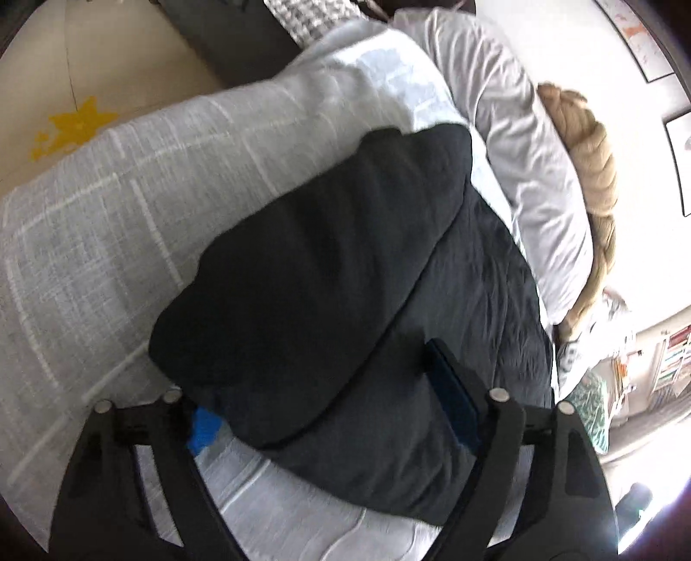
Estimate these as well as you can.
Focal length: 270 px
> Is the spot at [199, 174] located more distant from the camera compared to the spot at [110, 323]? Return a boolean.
true
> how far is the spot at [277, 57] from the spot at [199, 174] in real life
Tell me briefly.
Approximately 55.1cm.
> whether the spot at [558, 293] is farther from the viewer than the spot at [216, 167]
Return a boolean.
true
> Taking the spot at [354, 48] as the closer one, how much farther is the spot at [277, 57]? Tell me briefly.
Approximately 12.7cm.
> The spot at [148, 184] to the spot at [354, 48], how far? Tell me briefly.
Roughly 39.9cm in a straight line.
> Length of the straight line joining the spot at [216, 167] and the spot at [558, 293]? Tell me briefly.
It comes to 68.3cm.
